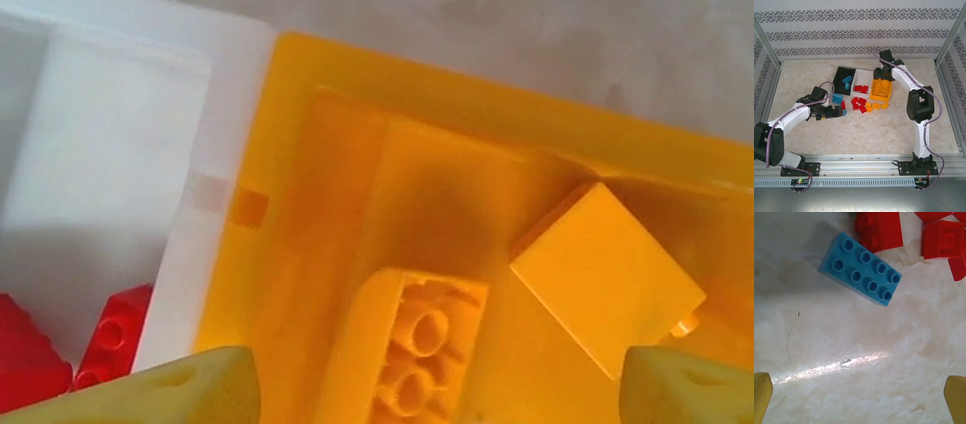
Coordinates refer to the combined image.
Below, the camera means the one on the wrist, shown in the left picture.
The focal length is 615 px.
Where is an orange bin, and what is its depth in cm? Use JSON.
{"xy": [296, 233], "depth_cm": 13.0}
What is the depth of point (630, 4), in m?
0.188
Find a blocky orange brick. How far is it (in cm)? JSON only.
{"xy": [608, 276], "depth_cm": 15.1}
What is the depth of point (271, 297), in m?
0.125
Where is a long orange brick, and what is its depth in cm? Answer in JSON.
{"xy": [405, 380], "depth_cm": 15.0}
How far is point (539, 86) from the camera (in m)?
0.190
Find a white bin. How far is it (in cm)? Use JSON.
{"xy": [93, 139], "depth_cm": 20.2}
